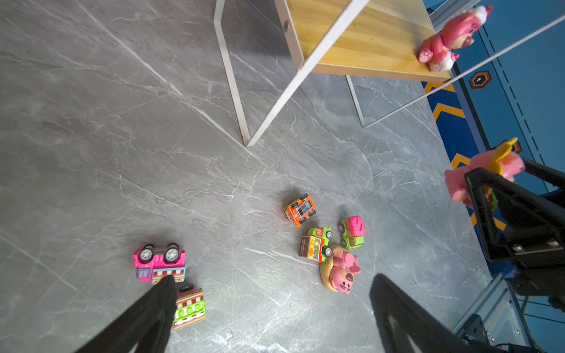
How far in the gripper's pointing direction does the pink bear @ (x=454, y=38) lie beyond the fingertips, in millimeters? Counting only the direction the gripper points, the pink bear @ (x=454, y=38) is ahead of the jaw tips by 205 mm.
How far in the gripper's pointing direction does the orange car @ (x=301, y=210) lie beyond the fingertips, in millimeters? Counting only the direction the gripper points, the orange car @ (x=301, y=210) is ahead of the jaw tips by 167 mm.
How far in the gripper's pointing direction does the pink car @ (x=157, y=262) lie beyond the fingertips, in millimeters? Counting only the direction the gripper points, the pink car @ (x=157, y=262) is ahead of the jaw tips by 77 mm.
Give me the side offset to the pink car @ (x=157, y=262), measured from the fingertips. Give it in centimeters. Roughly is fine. Lining my fingers up with the pink car @ (x=157, y=262) takes a sideways move of 11 cm left.
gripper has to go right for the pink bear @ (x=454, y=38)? Yes
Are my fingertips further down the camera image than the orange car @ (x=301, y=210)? Yes.
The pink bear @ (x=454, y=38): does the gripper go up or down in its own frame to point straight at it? For pointing at the pink bear @ (x=454, y=38), the required vertical shift in the end effector's frame is up.
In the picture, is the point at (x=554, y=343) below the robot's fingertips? Yes.
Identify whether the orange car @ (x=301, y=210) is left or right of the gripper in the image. To line up with the orange car @ (x=301, y=210), the gripper must shift right.
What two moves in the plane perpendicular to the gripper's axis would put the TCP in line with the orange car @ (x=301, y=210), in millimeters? The in-plane displacement from the gripper axis to the orange car @ (x=301, y=210) amounts to 39 mm right and 82 mm down.
